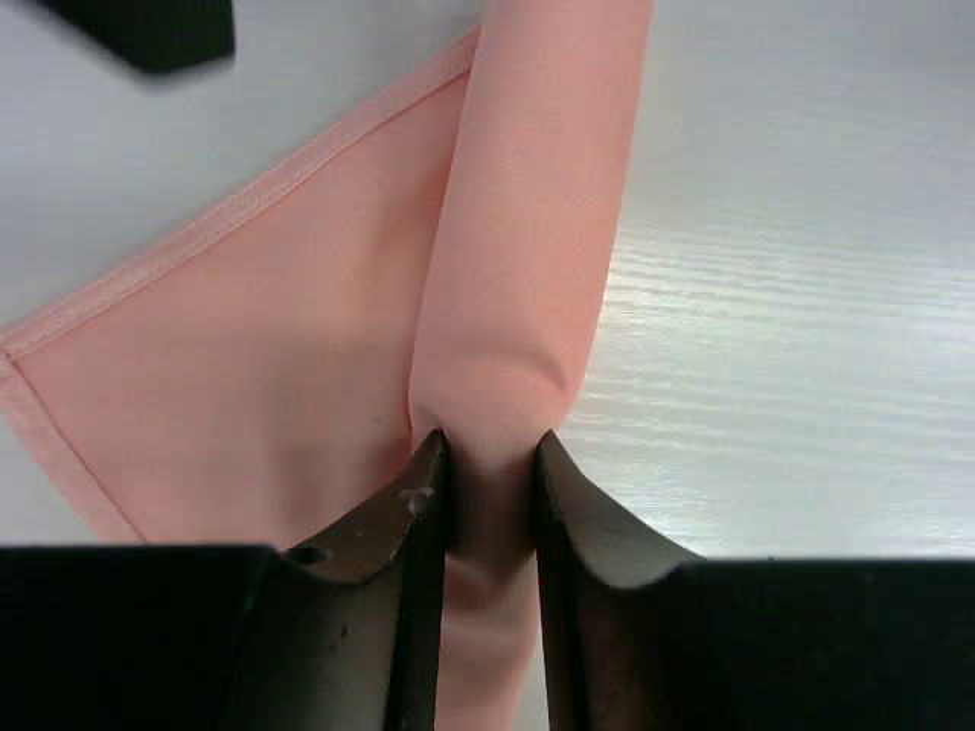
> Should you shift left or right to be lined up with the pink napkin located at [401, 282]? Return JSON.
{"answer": "left"}
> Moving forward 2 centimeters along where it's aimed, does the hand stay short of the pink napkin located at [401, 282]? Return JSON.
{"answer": true}
